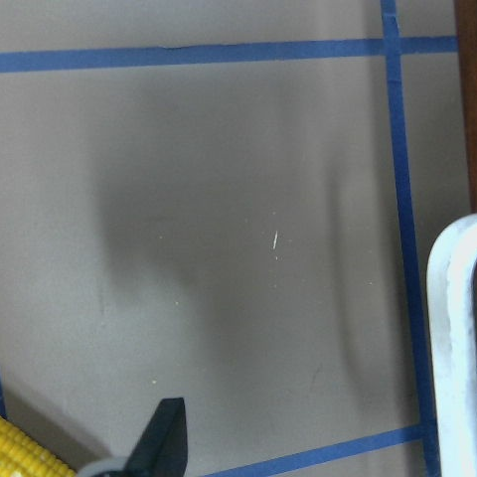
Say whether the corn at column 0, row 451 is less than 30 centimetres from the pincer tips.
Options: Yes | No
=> Yes
